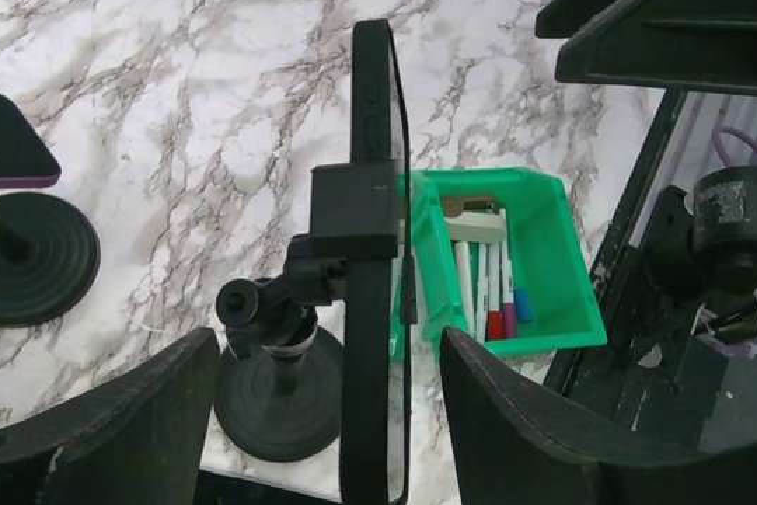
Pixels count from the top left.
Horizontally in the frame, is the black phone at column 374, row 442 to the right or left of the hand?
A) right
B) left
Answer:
A
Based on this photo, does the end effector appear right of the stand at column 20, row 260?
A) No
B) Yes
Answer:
B
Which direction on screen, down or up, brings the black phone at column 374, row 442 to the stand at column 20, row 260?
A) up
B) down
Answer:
A
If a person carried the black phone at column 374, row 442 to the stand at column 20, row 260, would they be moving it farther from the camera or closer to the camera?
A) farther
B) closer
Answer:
A
